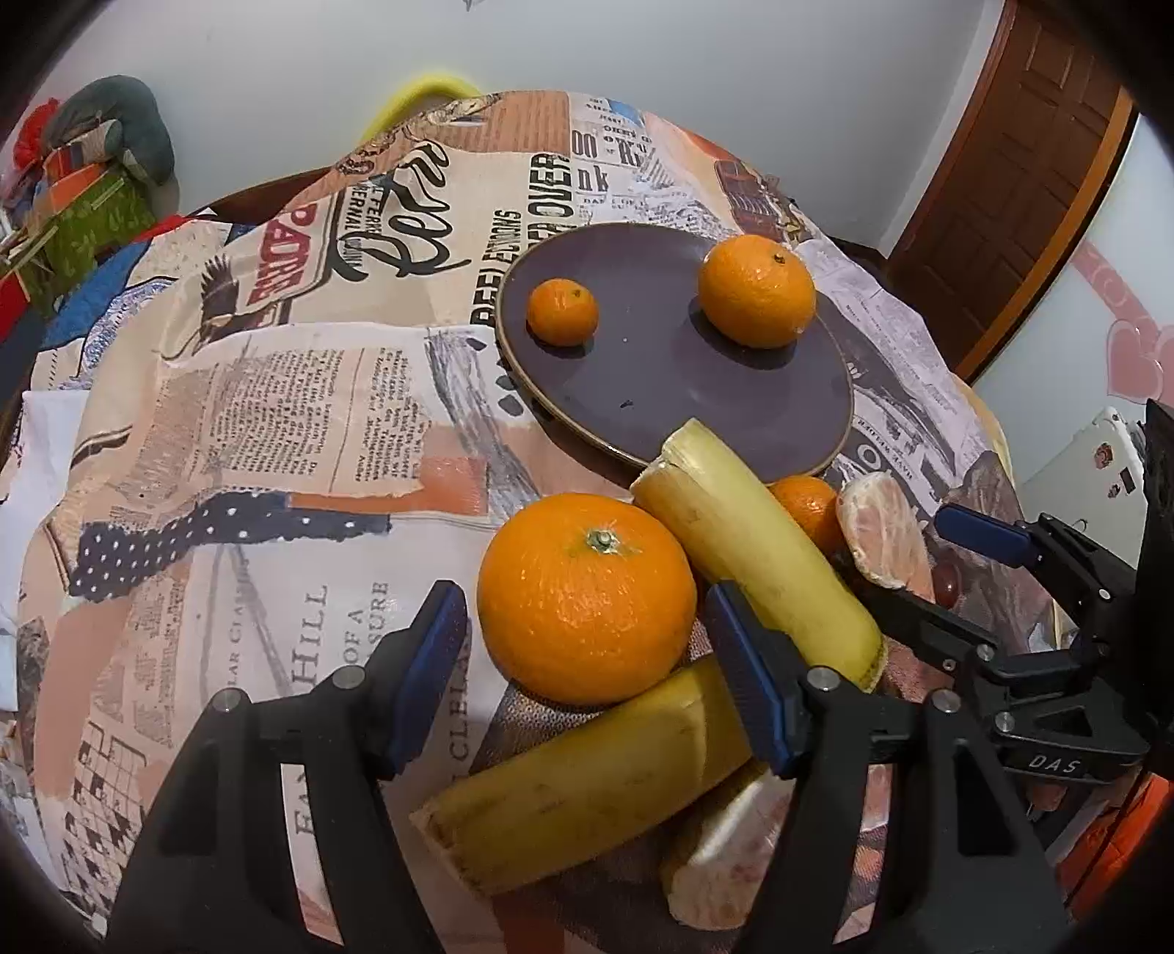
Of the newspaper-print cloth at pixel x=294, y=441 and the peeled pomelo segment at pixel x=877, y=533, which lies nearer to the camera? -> peeled pomelo segment
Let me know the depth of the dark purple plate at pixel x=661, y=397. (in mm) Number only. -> 207
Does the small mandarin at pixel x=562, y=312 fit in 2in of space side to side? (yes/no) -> Yes
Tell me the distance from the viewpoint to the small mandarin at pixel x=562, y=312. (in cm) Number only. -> 19.1
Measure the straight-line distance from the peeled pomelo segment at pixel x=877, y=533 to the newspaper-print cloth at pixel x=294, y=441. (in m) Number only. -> 0.213
